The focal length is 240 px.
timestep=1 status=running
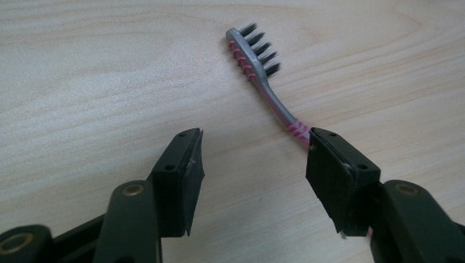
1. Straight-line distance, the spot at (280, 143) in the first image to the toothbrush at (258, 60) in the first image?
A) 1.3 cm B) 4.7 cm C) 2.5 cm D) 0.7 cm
B
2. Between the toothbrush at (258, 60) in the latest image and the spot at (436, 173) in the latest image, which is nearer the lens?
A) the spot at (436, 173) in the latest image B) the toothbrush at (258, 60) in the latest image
B
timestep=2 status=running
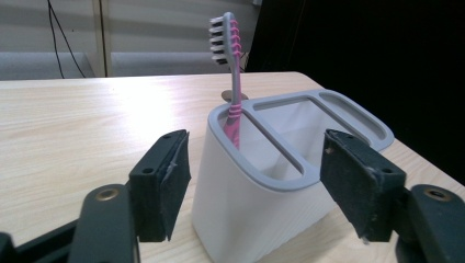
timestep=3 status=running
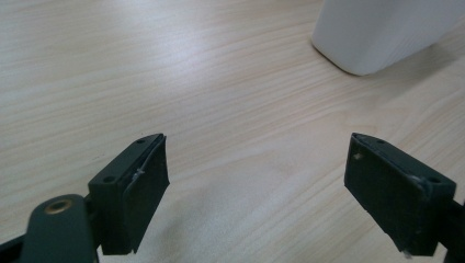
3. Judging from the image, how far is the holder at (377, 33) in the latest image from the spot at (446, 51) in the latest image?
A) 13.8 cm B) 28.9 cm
A
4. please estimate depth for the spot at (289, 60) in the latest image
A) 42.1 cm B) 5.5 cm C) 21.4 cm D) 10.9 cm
C
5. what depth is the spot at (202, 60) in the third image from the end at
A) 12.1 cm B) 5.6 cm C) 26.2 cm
A
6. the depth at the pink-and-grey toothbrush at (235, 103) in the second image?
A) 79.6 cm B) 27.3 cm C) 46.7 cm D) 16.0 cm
D
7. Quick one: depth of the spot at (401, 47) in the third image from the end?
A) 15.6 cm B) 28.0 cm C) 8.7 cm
A
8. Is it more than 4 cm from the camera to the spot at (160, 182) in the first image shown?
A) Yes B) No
A
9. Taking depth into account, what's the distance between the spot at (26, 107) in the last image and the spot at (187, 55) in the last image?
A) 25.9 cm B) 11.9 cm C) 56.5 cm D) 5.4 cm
B
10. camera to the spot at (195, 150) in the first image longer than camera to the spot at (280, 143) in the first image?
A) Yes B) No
B
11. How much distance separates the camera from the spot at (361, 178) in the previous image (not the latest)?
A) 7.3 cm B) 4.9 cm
A
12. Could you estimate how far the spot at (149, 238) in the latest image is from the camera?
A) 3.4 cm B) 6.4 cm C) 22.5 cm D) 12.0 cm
D
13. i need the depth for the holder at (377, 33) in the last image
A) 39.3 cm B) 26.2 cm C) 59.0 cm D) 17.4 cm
D
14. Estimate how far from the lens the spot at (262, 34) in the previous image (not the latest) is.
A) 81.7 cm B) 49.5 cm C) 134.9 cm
C
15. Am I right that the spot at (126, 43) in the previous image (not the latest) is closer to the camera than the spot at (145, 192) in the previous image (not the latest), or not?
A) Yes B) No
B
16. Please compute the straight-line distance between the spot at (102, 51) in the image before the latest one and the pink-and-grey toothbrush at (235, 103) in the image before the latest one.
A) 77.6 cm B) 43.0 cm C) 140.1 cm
C
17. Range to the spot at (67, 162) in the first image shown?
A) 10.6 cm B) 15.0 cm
A
